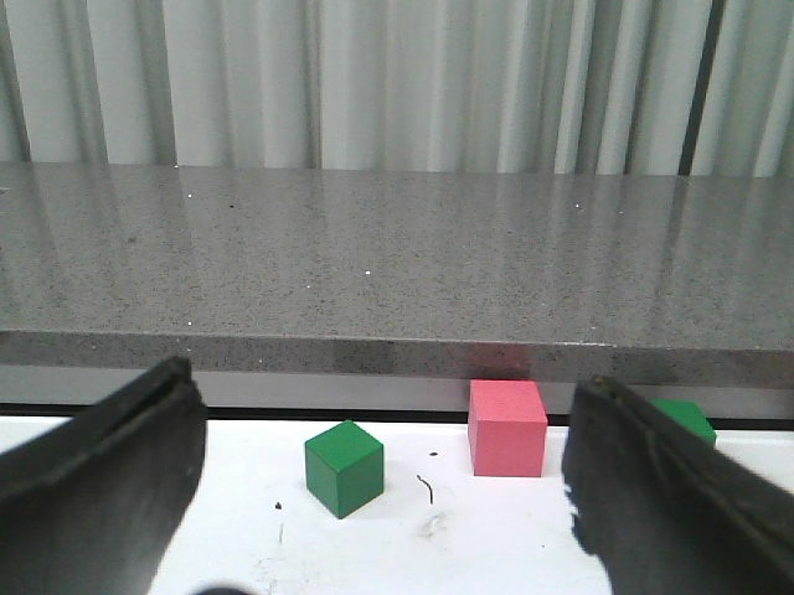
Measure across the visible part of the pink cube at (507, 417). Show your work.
Physical span ≈ 8.1 cm
Endpoints: (507, 381), (507, 475)
Span in the image = 475 - 381 = 94 px
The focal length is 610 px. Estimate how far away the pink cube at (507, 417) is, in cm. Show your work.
Distance from the camera = focal length · physical span / span in the image = 610 · 8.1 / 94 = 52.6 cm
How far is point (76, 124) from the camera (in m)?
1.173
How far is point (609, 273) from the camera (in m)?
0.711
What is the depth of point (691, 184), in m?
1.083
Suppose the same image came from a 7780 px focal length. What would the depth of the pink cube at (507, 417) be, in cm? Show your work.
Distance from the camera = focal length · physical span / span in the image = 7780 · 8.1 / 94 = 670.4 cm
